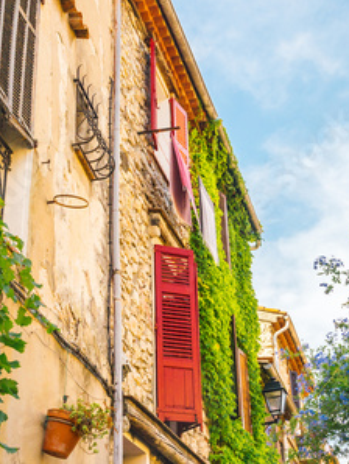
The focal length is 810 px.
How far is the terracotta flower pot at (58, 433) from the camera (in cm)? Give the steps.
Opposite edges: (61, 408), (62, 459)
Actual size ≈ 31.4 cm
Size in the image = √((62 − 61)² + (459 − 408)²) = 51 px
Distance from the camera = focal length × actual size ÷ size in the image = 810 × 31.4 ÷ 51 = 498.7 cm
